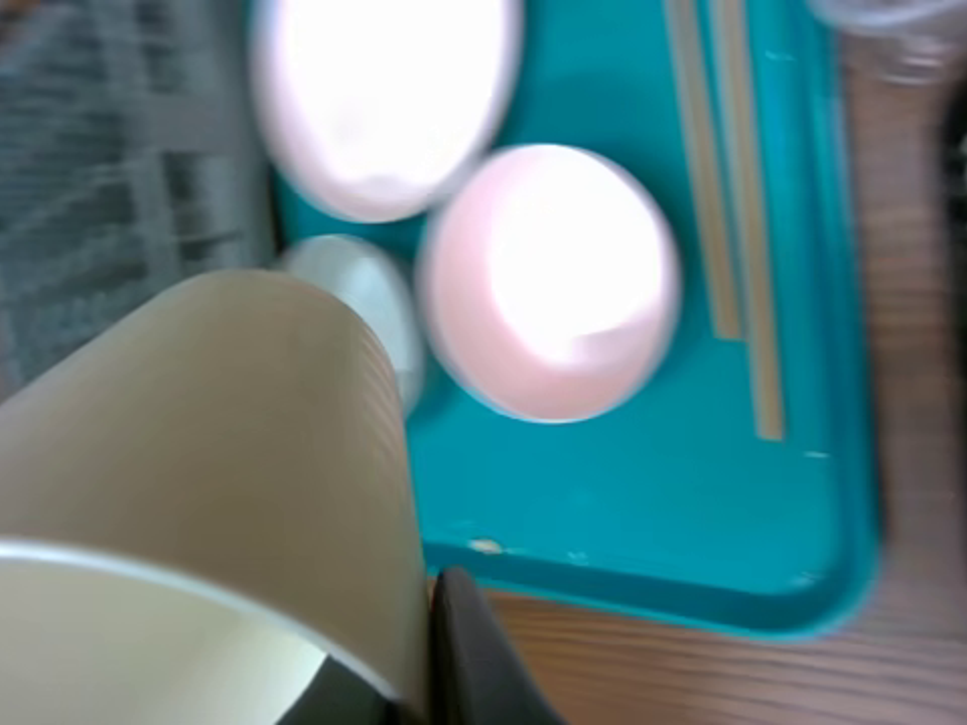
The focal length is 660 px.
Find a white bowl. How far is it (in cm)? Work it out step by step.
Position in the image: (550, 280)
Edges: (458, 379), (646, 191)
Apparent span = √((646 - 458)² + (379 - 191)²) = 266 px
Physical span ≈ 11.9 cm
Distance = focal length × physical span / apparent span = 660 × 11.9 / 266 = 29.5 cm
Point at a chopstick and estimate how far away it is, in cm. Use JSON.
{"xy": [746, 190], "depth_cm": 26.1}
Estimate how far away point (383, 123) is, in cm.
37.4
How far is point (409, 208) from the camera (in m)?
0.356
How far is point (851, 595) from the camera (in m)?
0.254
